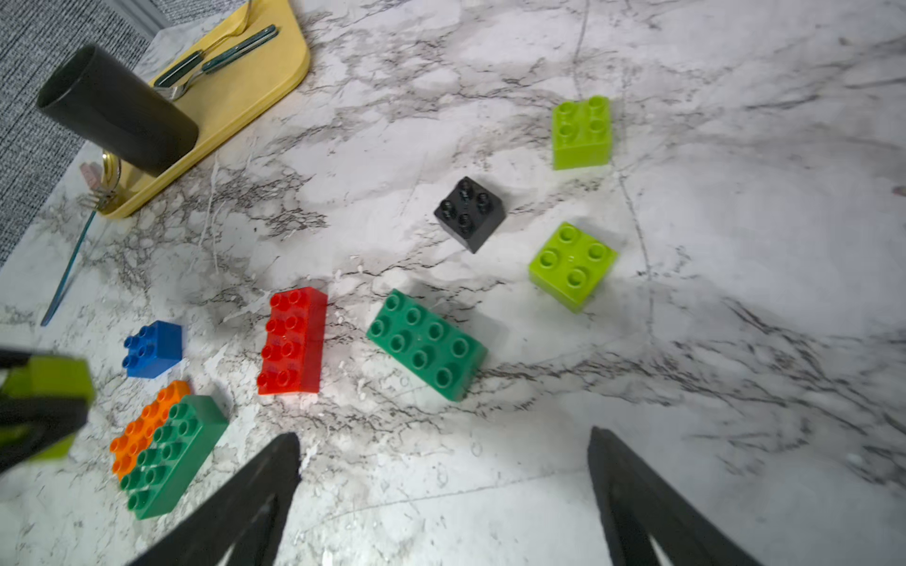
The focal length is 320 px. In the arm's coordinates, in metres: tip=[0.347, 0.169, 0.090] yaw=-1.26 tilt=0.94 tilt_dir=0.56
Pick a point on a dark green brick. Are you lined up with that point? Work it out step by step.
Dark green brick: pixel (439, 352)
Spot straight below the gripper: (493, 446)
Gap right in the image ≈ -0.022 m
Gap up in the image ≈ 0.043 m
Image right, in the arm's axes = (cos(yaw), sin(yaw)) = (cos(-1.26), sin(-1.26)) = (0.306, -0.952)
Image up, in the arm's axes = (-sin(yaw), cos(yaw)) = (0.952, 0.306)
Move = gap right × image right + gap up × image up = -0.022 × (0.306, -0.952) + 0.043 × (0.952, 0.306) = (0.034, 0.034) m
Target = tip + move = (0.347, 0.169) + (0.034, 0.034) = (0.381, 0.203) m
Length of the move = √(0.034² + 0.034²) = 0.048 m
Lined up (within 0.02 m)? 0.048 ≥ 0.02, so no
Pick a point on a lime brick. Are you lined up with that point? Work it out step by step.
Lime brick: pixel (574, 260)
Spot straight below the gripper: (493, 446)
Gap right in the image ≈ 0.051 m
Gap up in the image ≈ 0.081 m
Image right, in the arm's axes = (cos(yaw), sin(yaw)) = (cos(-1.26), sin(-1.26)) = (0.306, -0.952)
Image up, in the arm's axes = (-sin(yaw), cos(yaw)) = (0.952, 0.306)
Move = gap right × image right + gap up × image up = 0.051 × (0.306, -0.952) + 0.081 × (0.952, 0.306) = (0.093, -0.024) m
Target = tip + move = (0.347, 0.169) + (0.093, -0.024) = (0.440, 0.145) m
Length of the move = √(0.093² + (-0.024)²) = 0.096 m
Lined up (within 0.02 m)? 0.096 ≥ 0.02, so no
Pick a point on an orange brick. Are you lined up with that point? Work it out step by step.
Orange brick: pixel (133, 441)
Spot straight below the gripper: (493, 446)
Gap right in the image ≈ -0.270 m
Gap up in the image ≈ -0.001 m
Image right, in the arm's axes = (cos(yaw), sin(yaw)) = (cos(-1.26), sin(-1.26)) = (0.306, -0.952)
Image up, in the arm's axes = (-sin(yaw), cos(yaw)) = (0.952, 0.306)
Move = gap right × image right + gap up × image up = -0.270 × (0.306, -0.952) + (-0.001) × (0.952, 0.306) = (-0.084, 0.257) m
Target = tip + move = (0.347, 0.169) + (-0.084, 0.257) = (0.263, 0.426) m
Length of the move = √((-0.084)² + 0.257²) = 0.270 m
Lined up (within 0.02 m)? 0.270 ≥ 0.02, so no
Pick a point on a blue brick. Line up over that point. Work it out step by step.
Blue brick: pixel (155, 346)
Spot straight below the gripper: (493, 446)
Gap right in the image ≈ -0.262 m
Gap up in the image ≈ 0.062 m
Image right, in the arm's axes = (cos(yaw), sin(yaw)) = (cos(-1.26), sin(-1.26)) = (0.306, -0.952)
Image up, in the arm's axes = (-sin(yaw), cos(yaw)) = (0.952, 0.306)
Move = gap right × image right + gap up × image up = -0.262 × (0.306, -0.952) + 0.062 × (0.952, 0.306) = (-0.021, 0.268) m
Target = tip + move = (0.347, 0.169) + (-0.021, 0.268) = (0.326, 0.437) m
Length of the move = √((-0.021)² + 0.268²) = 0.269 m
Lined up before the move (within 0.02 m)? 0.269 ≥ 0.02, so no
